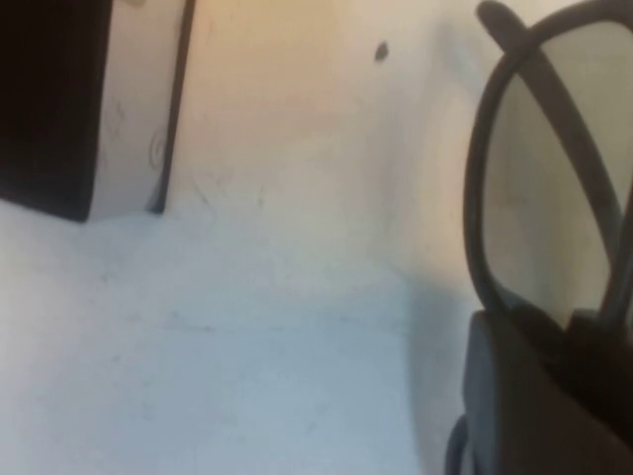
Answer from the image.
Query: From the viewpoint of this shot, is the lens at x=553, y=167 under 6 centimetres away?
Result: no
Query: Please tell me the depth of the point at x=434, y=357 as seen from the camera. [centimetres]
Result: 15.5 centimetres
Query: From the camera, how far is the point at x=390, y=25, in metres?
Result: 0.144 metres
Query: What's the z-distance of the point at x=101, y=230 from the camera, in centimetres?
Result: 16.9 centimetres
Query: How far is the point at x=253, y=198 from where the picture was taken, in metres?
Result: 0.158 metres
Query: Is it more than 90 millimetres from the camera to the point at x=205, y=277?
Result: yes
